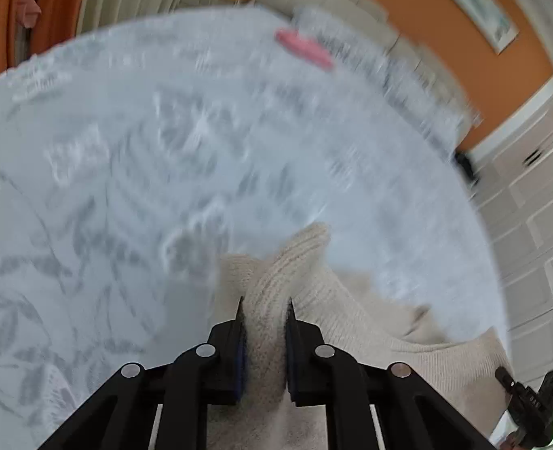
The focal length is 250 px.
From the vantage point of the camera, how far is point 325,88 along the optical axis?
24.15 inches

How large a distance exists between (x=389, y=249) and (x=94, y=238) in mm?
374

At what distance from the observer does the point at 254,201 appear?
25.5 cm

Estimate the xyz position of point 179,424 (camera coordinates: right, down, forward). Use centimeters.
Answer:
(-2.4, 4.9, 4.3)

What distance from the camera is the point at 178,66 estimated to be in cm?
32.2

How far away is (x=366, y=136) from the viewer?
56.6 cm

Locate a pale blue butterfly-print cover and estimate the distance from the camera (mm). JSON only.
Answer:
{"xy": [125, 158], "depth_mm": 199}

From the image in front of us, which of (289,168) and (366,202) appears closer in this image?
(289,168)

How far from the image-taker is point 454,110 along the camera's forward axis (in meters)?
1.408

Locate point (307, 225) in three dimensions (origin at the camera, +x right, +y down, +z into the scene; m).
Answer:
(0.034, 0.000, 0.279)

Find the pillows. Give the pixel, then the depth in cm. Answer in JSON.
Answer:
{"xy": [380, 56], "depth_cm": 113.3}

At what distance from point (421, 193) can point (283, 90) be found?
0.436 meters

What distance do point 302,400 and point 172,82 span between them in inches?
14.90

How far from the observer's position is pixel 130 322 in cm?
14.0

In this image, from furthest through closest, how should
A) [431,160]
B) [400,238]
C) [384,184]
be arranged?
[431,160], [384,184], [400,238]

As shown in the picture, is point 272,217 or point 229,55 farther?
point 229,55

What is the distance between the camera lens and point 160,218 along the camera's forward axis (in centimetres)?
19.1

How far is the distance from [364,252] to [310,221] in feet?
0.304

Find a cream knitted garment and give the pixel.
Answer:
(347, 299)

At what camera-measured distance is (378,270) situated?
1.025 feet
